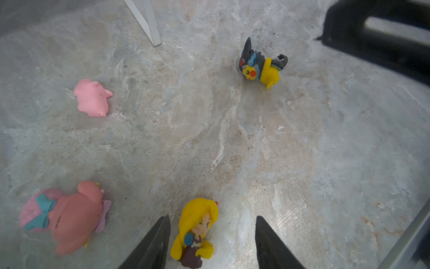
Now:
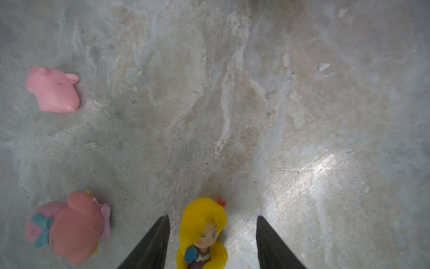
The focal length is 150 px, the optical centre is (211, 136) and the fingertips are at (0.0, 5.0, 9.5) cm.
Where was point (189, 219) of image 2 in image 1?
[193, 207]
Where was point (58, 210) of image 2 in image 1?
[60, 196]
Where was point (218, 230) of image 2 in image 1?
[210, 224]
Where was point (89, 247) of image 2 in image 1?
[85, 237]
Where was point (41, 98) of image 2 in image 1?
[85, 101]
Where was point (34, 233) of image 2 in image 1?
[32, 213]
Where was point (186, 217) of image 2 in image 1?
[189, 206]
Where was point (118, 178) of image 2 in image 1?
[124, 178]
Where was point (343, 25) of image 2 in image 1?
[289, 109]
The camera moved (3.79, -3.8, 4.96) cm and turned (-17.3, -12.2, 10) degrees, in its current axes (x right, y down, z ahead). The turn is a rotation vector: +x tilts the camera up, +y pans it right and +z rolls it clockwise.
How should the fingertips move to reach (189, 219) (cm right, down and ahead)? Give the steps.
Match in image 1: (193, 207)
Lens distortion: small
Corrected for the turn = (193, 207) rotated by (17.3, 12.2, -10) degrees = (233, 157)
Parallax in y = 157 - 219 = -62 px
Pixels from centre = 157 - 136 = 21 px
Depth = (focal length * move down - pixels from centre * move ahead) / parallax = (150 * (-3.8) - 21 * 4.96) / (-62) = (-570 - 104.16) / (-62) = -674.16 / (-62) = 10.9 cm
Right of the camera ≈ -1.6 cm
Down from the camera ≈ 5.6 cm
Offset = (right, down, depth) - fingertips = (-1.6, 5.6, 10.9) - (0.0, 5.0, 9.5) = (-1.6, 0.6, 1.4) cm
Between the fingers? maybe
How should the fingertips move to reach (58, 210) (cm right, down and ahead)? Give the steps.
Match in image 1: (60, 196)
Lens distortion: small
Corrected for the turn = (60, 196) rotated by (17.3, 12.2, -10) degrees = (128, 160)
Parallax in x = 128 - 58 = 70 px
Pixels from centre = 128 - 211 = -83 px
Depth = (focal length * move right - pixels from centre * move ahead) / parallax = (150 * 3.79 - (-83) * 4.96) / 70 = (568.5 - (-411.68)) / 70 = 980.18 / 70 = 14.0 cm
Right of the camera ≈ -14.4 cm
Down from the camera ≈ 6.4 cm
Offset = (right, down, depth) - fingertips = (-14.4, 6.4, 14.0) - (0.0, 5.0, 9.5) = (-14.4, 1.4, 4.5) cm
Between the fingers? no
